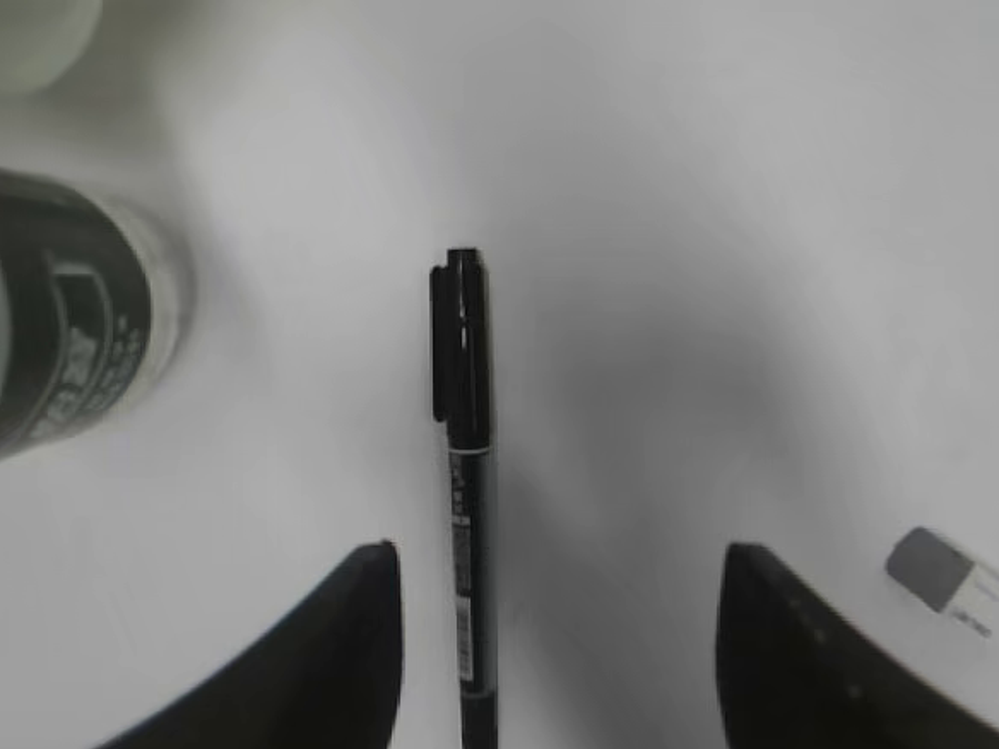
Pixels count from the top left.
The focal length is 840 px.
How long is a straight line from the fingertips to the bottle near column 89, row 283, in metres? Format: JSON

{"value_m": 0.109}

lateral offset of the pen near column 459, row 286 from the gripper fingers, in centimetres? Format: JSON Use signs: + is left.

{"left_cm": 2.2}

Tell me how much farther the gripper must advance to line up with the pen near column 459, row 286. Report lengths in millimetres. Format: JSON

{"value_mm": 93}

